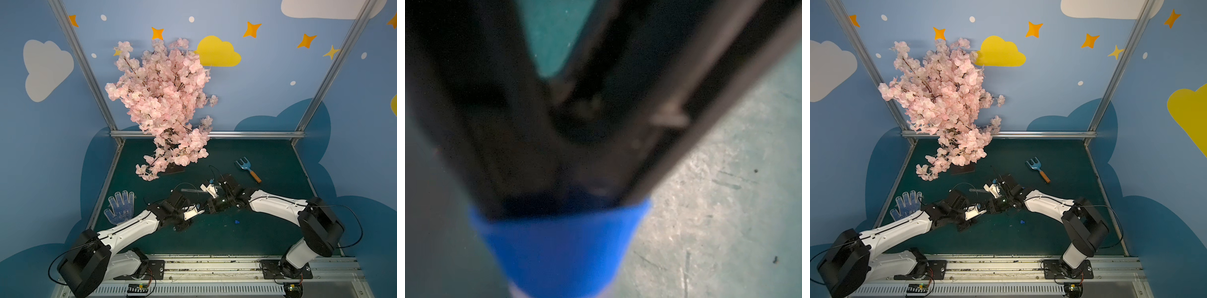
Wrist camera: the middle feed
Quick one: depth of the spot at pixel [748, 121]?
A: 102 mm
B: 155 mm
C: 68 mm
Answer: B
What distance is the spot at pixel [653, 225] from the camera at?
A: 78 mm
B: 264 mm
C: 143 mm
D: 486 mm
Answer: C
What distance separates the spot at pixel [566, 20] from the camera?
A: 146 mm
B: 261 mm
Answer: A
